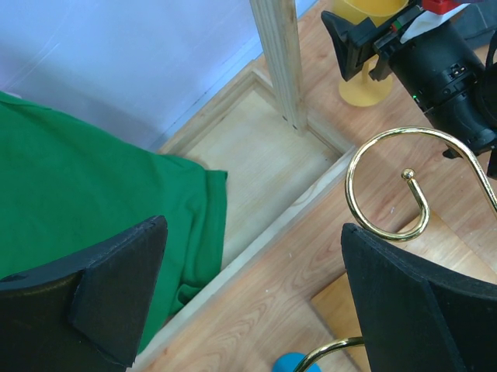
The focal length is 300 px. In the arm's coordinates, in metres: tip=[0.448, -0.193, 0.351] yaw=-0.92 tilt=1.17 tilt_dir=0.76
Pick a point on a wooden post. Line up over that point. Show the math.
Wooden post: at (275, 15)
Spot straight below the gripper: (308, 261)
Gap right in the image ≈ 0.000 m
Gap up in the image ≈ 0.193 m
Image right, in the arm's axes = (cos(yaw), sin(yaw)) = (cos(-0.92), sin(-0.92)) = (0.606, -0.796)
Image up, in the arm's axes = (-sin(yaw), cos(yaw)) = (0.796, 0.606)
Move = gap right * image right + gap up * image up = 0.000 * (0.606, -0.796) + 0.193 * (0.796, 0.606) = (0.154, 0.117) m
Goal = tip + move = (0.448, -0.193) + (0.154, 0.117) = (0.602, -0.076) m
Length of the move = sqrt(0.154^2 + 0.117^2) = 0.193 m
Lined up before the move (within 0.02 m)? 0.193 >= 0.02, so no
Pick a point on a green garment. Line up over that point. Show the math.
Green garment: at (76, 185)
Spot straight below the gripper: (308, 261)
Gap right in the image ≈ -0.227 m
Gap up in the image ≈ 0.066 m
Image right, in the arm's axes = (cos(yaw), sin(yaw)) = (cos(-0.92), sin(-0.92)) = (0.606, -0.796)
Image up, in the arm's axes = (-sin(yaw), cos(yaw)) = (0.796, 0.606)
Move = gap right * image right + gap up * image up = -0.227 * (0.606, -0.796) + 0.066 * (0.796, 0.606) = (-0.085, 0.221) m
Goal = tip + move = (0.448, -0.193) + (-0.085, 0.221) = (0.363, 0.028) m
Length of the move = sqrt((-0.085)^2 + 0.221^2) = 0.237 m
Lined up before the move (within 0.02 m)? 0.237 >= 0.02, so no
